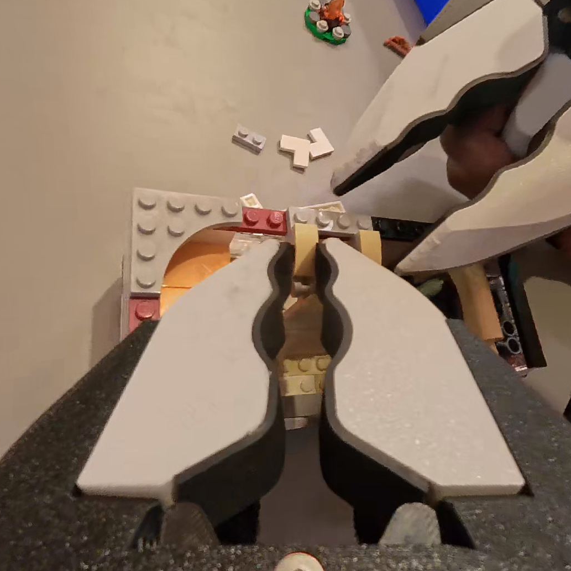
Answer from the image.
> Can you estimate how far the surface at [371, 92] is from the surface at [311, 90]?
A) 0.10 m
B) 0.05 m
B) 0.05 m
> As seen in the photo, which lies farther from the camera: the surface at [311, 90] or the surface at [562, 466]?
A) the surface at [311, 90]
B) the surface at [562, 466]
A) the surface at [311, 90]
> Can you tell how far the surface at [298, 107] is from the camera?
A) 0.26 m
B) 0.47 m
C) 0.14 m
D) 0.08 m
A) 0.26 m
> What's the 3D distance the surface at [562, 466] to the surface at [298, 107]?
A) 0.07 m
B) 0.23 m
C) 0.13 m
D) 0.42 m
B) 0.23 m
